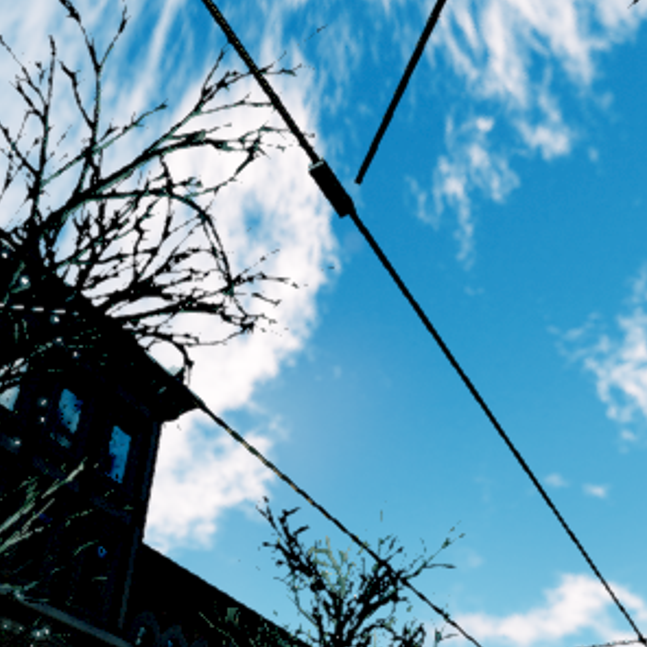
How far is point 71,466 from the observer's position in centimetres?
1400

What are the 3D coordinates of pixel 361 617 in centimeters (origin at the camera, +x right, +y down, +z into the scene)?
(64, 553, 1264)

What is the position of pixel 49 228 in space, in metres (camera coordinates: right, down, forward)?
(-2.81, -0.92, 6.94)

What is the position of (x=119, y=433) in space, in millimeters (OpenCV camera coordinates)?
(-4949, 2698, 16037)

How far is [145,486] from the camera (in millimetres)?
15864

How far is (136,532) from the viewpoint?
15.0 meters

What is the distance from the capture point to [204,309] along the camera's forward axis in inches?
331

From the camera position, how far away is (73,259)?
25.3 ft

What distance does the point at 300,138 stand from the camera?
263cm

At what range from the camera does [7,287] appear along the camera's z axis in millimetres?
7207

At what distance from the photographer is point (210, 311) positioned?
27.8ft

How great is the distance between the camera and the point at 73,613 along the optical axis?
42.0ft
